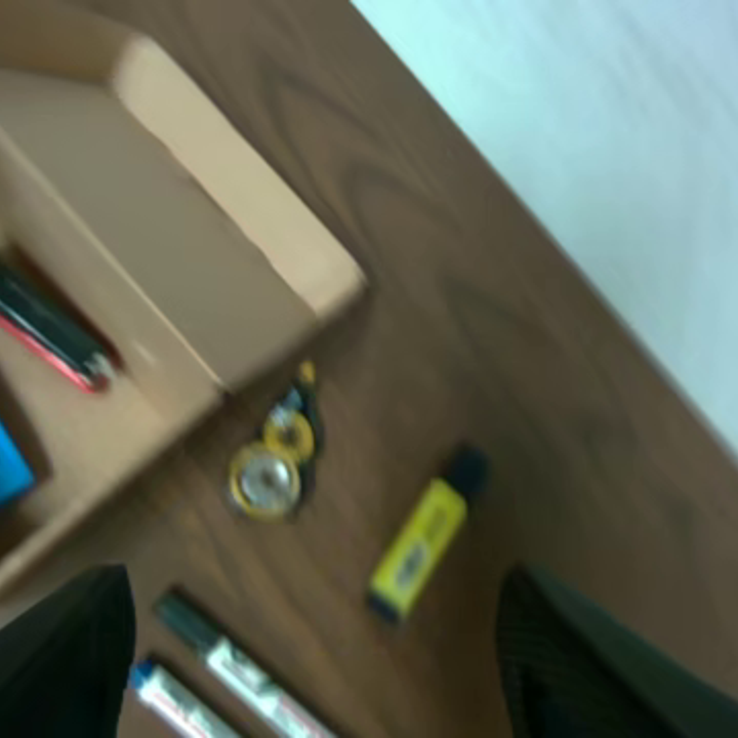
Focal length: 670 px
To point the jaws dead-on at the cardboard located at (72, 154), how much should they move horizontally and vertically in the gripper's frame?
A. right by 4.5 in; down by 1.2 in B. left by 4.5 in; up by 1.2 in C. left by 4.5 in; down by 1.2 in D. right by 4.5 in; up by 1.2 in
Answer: B
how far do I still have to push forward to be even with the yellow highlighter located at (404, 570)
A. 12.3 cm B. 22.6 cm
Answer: B
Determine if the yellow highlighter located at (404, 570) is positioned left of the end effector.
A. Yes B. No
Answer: B
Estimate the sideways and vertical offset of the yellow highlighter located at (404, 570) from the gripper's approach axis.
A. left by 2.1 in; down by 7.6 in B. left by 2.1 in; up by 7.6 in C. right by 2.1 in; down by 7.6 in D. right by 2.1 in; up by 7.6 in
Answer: C
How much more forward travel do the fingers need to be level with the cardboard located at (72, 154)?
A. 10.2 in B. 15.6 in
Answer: A
